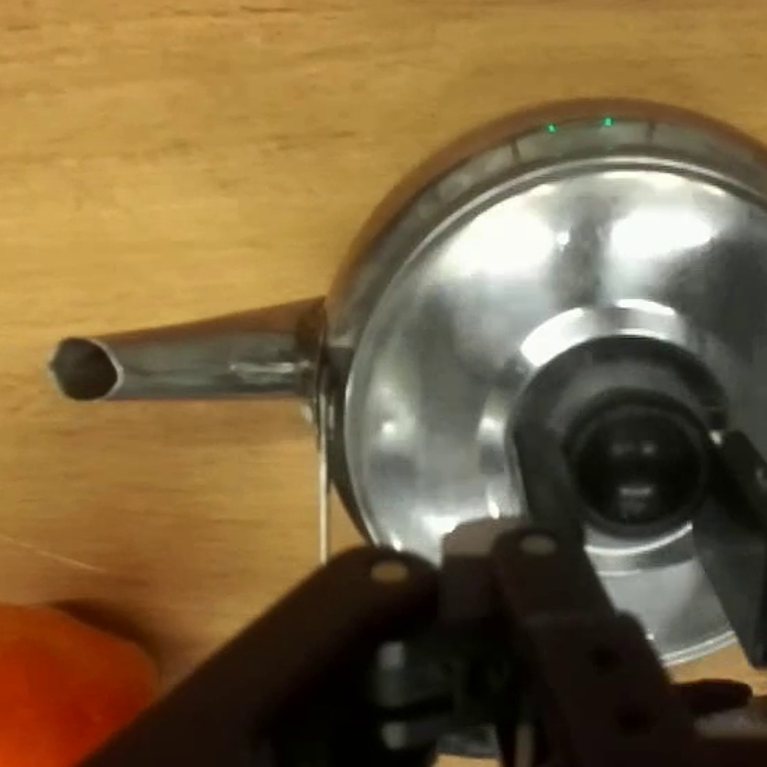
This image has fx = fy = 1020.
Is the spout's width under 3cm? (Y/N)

Y

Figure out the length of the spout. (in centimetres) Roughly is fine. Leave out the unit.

5

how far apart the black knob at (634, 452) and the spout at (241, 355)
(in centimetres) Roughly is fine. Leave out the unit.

8

